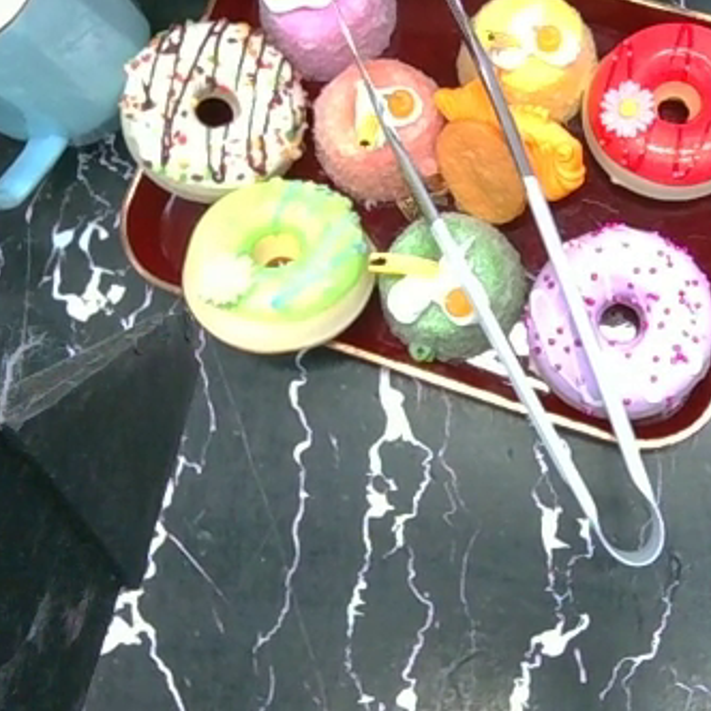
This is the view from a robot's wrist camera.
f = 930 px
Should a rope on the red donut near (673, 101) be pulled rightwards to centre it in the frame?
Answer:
no
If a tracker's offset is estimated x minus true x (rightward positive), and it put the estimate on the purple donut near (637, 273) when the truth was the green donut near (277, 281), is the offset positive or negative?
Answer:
positive
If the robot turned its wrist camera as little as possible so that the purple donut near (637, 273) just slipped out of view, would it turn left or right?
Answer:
left
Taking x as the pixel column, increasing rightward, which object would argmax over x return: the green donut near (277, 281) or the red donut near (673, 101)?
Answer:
the red donut
